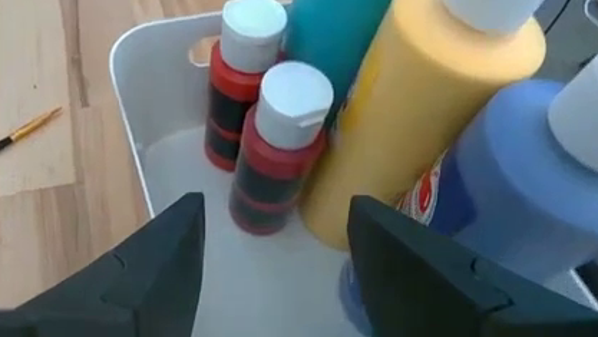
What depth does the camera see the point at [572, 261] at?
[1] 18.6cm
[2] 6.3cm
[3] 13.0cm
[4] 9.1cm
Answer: 3
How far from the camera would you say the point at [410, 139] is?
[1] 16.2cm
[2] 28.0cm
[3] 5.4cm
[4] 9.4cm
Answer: 1
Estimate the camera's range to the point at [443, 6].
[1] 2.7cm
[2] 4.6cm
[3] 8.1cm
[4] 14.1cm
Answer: 4
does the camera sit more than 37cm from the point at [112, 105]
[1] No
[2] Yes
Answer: 1
